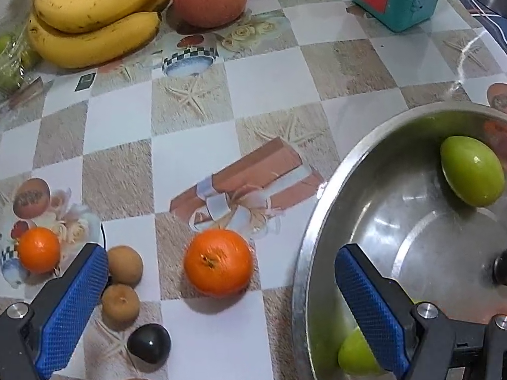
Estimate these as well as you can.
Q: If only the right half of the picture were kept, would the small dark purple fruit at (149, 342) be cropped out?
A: yes
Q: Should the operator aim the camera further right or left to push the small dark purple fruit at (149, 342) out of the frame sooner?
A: right
